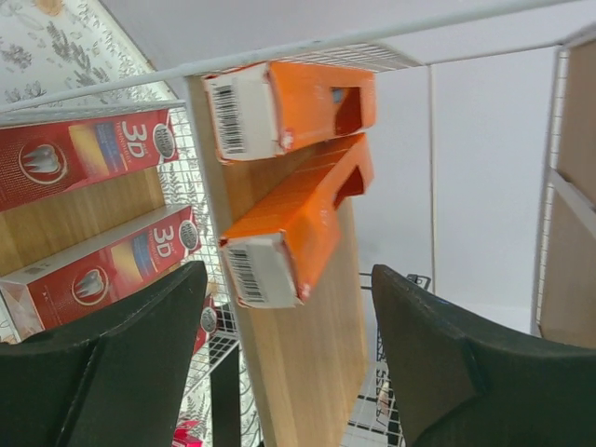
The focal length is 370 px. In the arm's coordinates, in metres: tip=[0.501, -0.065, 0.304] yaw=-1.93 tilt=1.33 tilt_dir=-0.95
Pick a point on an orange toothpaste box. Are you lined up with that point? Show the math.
Orange toothpaste box: at (50, 158)
Where the gripper would land, going straight down: (276, 270)
Gap right in the picture: about 0.040 m, after correcting for the viewing angle (in raw pixels, the point is left of the landing spot)
Gap up in the picture: about 0.077 m
Picture right, in the arm's axes = (cos(yaw), sin(yaw)) = (cos(-1.93), sin(-1.93)) = (-0.352, -0.936)
Picture up, in the arm's axes = (-sin(yaw), cos(yaw)) = (0.936, -0.352)
Move = gap right * picture right + gap up * picture up = 0.040 * (-0.352, -0.936) + 0.077 * (0.936, -0.352) = (0.058, -0.065) m
Goal = tip + move = (0.501, -0.065) + (0.058, -0.065) = (0.559, -0.130) m
Length of the move = sqrt(0.058^2 + (-0.065)^2) = 0.087 m
Lined up (within 0.02 m)? 0.087 >= 0.02, so no
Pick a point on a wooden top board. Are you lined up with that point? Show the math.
Wooden top board: at (304, 351)
Where the gripper would land, going straight down: (276, 270)
Gap right in the picture: about 0.091 m
Gap up in the picture: about -0.059 m
Picture right, in the arm's axes = (cos(yaw), sin(yaw)) = (cos(-1.93), sin(-1.93)) = (-0.352, -0.936)
Picture up, in the arm's axes = (-sin(yaw), cos(yaw)) = (0.936, -0.352)
Move = gap right * picture right + gap up * picture up = 0.091 * (-0.352, -0.936) + (-0.059) * (0.936, -0.352) = (-0.087, -0.064) m
Goal = tip + move = (0.501, -0.065) + (-0.087, -0.064) = (0.414, -0.129) m
Length of the move = sqrt((-0.087)^2 + (-0.064)^2) = 0.108 m
Lined up (within 0.02 m)? 0.108 >= 0.02, so no
